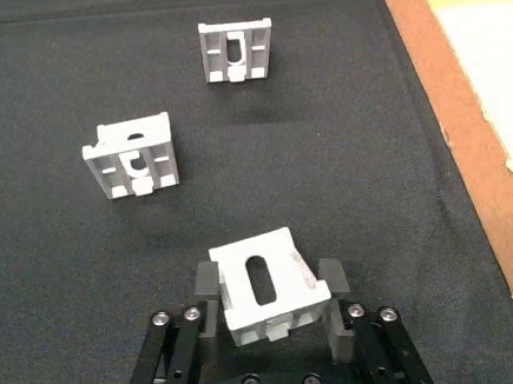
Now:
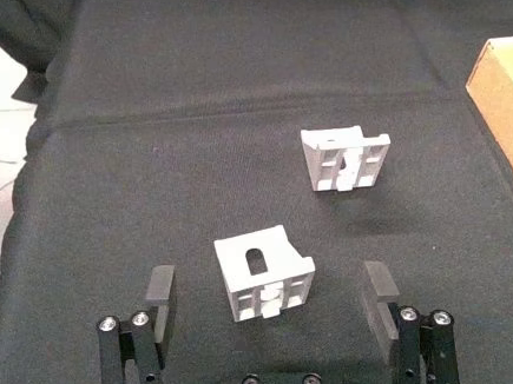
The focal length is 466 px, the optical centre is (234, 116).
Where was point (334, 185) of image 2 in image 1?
[226, 76]
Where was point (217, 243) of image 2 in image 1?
[100, 128]
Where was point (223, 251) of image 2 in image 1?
[105, 136]
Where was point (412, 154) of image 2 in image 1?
[312, 49]
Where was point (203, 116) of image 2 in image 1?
[106, 14]
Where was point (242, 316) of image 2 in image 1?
[114, 193]
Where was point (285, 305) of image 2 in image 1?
[159, 185]
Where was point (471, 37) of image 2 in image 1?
out of view
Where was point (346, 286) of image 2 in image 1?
[225, 169]
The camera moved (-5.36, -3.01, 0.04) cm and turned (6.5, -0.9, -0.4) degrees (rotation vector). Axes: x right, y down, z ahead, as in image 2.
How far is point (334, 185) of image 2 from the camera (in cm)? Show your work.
In image 1: (226, 76)
Lens distortion: small
With the camera's turn undone = (226, 76) rotated by (-6.5, 0.9, 0.4) degrees = (233, 129)
Shift in x = 233 - 334 = -101 px
Pixels from centre = 233 - 234 = -1 px
Depth = (focal length × move right - pixels from centre × move ahead) / shift = (466 × (-5.36) - (-1) × 0.04) / (-101) = (-2497.76 - (-0.04)) / (-101) = -2497.72 / (-101) = 24.7 cm
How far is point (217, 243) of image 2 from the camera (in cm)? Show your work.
In image 1: (100, 128)
Lens distortion: small
With the camera's turn undone = (100, 128) rotated by (-6.5, 0.9, 0.4) degrees = (106, 180)
Shift in x = 106 - 217 = -111 px
Pixels from centre = 106 - 234 = -128 px
Depth = (focal length × move right - pixels from centre × move ahead) / shift = (466 × (-5.36) - (-128) × 0.04) / (-111) = (-2497.76 - (-5.12)) / (-111) = -2492.64 / (-111) = 22.5 cm
